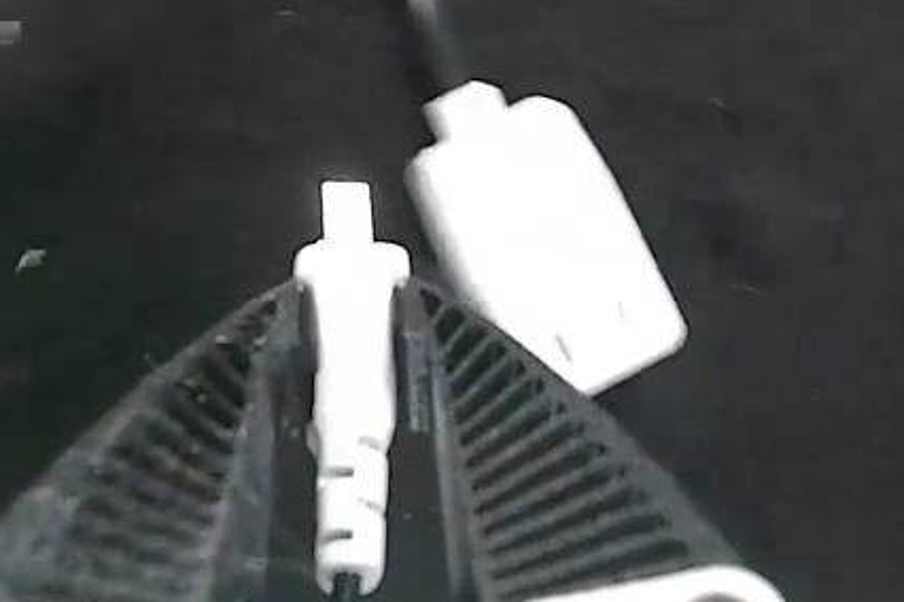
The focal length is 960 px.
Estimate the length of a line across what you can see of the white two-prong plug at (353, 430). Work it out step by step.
Real span ≈ 5.3 cm
Edges: (353, 183), (353, 575)
Span in the image = 575 − 183 = 392 px
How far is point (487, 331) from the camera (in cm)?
11.8
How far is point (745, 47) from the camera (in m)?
0.191
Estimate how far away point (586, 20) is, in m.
0.186
